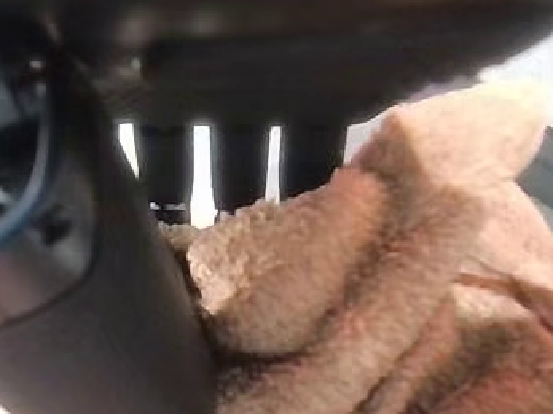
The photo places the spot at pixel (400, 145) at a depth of 86mm.
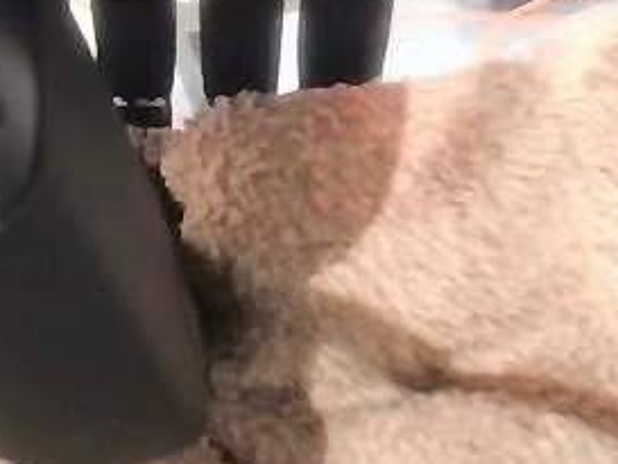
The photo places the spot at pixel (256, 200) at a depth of 97mm.
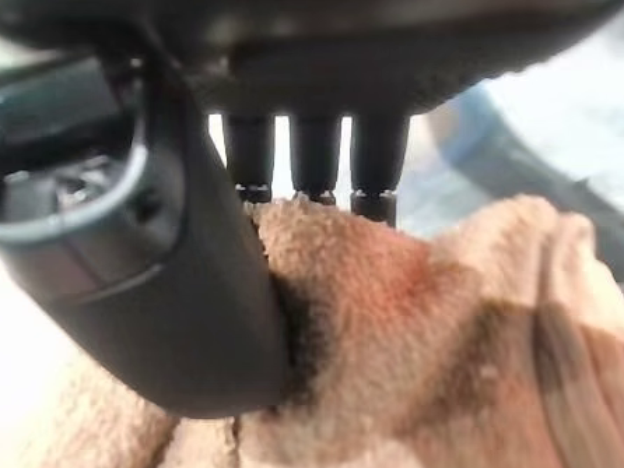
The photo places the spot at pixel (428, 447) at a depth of 80mm.
